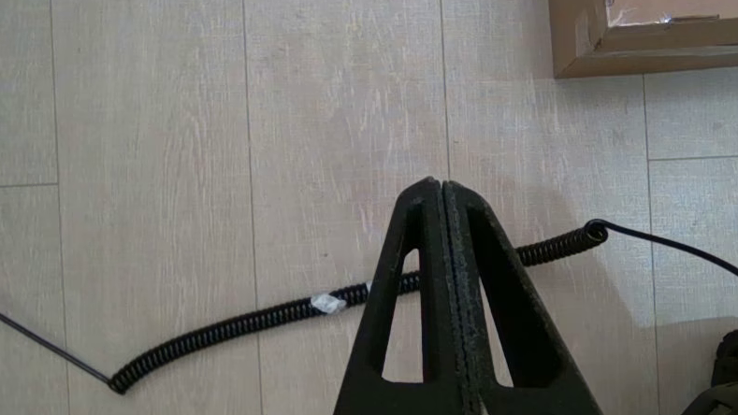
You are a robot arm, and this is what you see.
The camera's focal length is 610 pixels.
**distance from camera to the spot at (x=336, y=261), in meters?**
The spot at (x=336, y=261) sits about 0.625 m away.

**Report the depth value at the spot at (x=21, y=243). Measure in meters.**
Roughly 0.658 m from the viewpoint.

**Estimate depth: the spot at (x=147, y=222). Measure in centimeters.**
64.5 cm, roughly.

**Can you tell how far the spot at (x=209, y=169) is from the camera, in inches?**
Approximately 25.1 in.

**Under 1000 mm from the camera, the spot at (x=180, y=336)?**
yes

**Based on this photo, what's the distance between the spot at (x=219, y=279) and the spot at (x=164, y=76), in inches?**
~8.6 in

